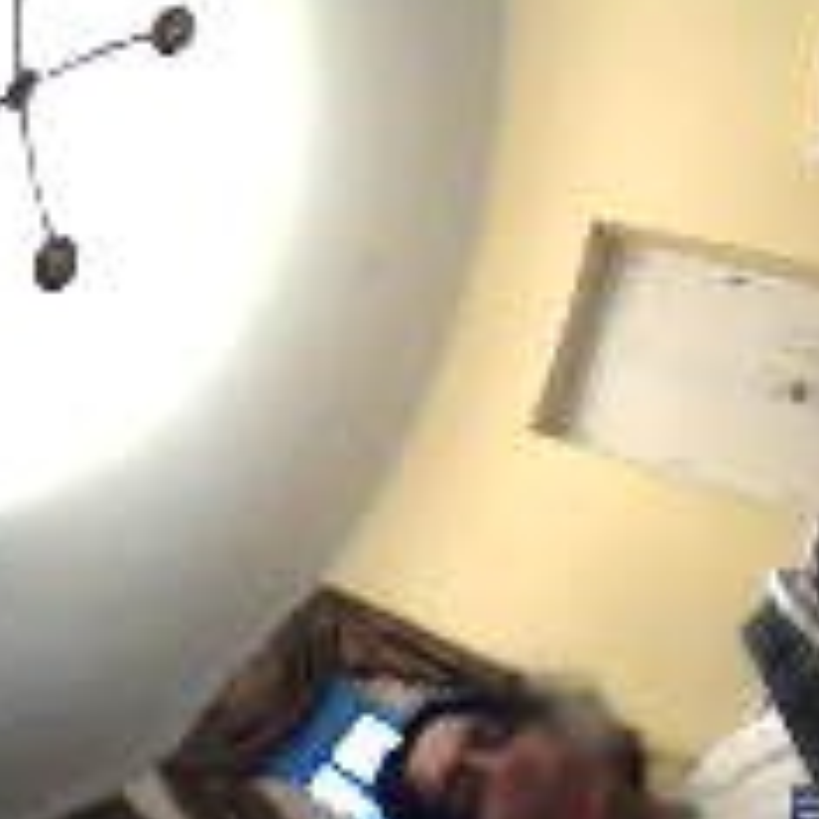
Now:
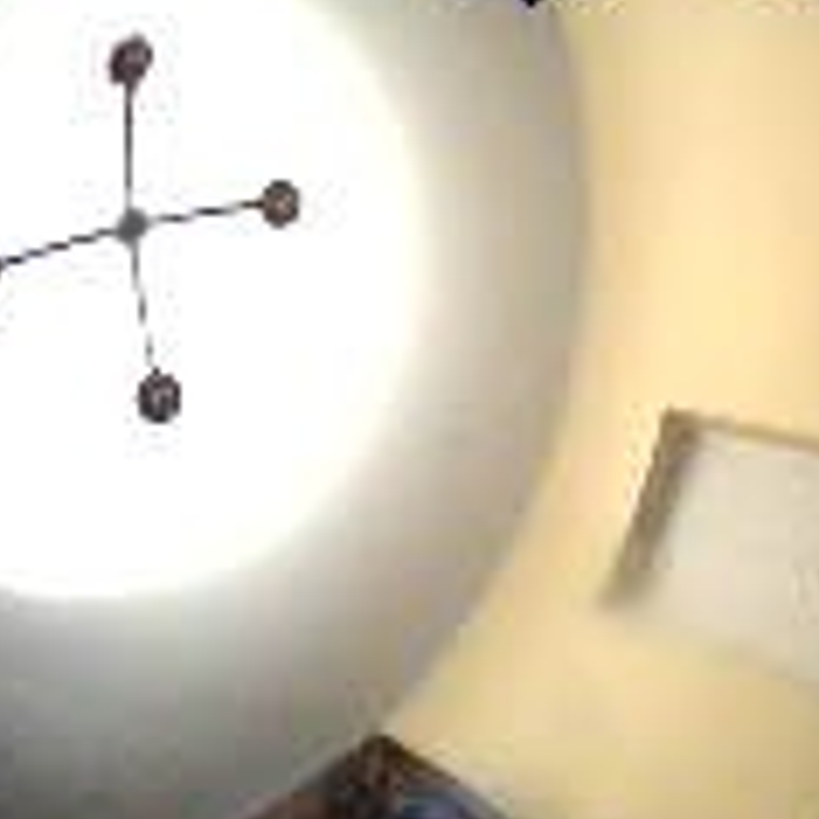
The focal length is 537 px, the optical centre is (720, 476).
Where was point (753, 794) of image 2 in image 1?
[695, 606]
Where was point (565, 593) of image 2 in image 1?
[494, 420]
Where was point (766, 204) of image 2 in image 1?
[706, 5]
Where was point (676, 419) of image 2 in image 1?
[604, 231]
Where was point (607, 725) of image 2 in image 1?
[549, 548]
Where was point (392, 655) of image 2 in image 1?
[322, 504]
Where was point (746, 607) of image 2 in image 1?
[680, 424]
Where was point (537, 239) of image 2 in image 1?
[450, 46]
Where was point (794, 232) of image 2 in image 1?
[736, 35]
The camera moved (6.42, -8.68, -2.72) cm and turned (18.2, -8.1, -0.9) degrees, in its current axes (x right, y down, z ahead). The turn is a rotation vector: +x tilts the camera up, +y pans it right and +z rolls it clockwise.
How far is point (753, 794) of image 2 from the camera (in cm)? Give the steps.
In image 1: (695, 606)
Lens distortion: too large to triangulate
Depth: about 253.4 cm
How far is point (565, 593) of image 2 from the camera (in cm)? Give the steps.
In image 1: (494, 420)
Lens distortion: too large to triangulate
Depth: about 359.9 cm
